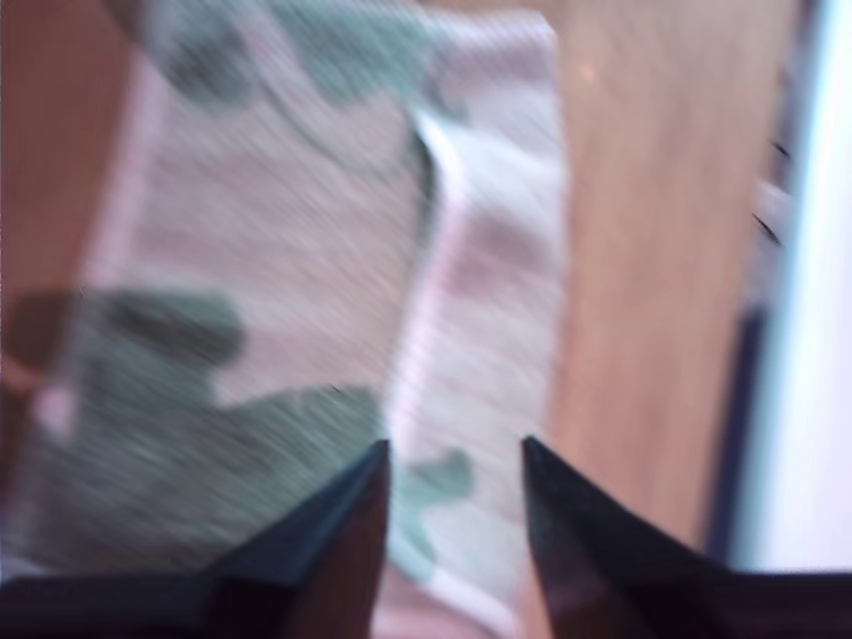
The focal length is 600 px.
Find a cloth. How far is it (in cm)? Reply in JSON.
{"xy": [324, 273], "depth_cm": 26.9}
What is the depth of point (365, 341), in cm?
26.5
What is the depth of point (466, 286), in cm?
28.1
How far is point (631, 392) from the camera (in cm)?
28.7
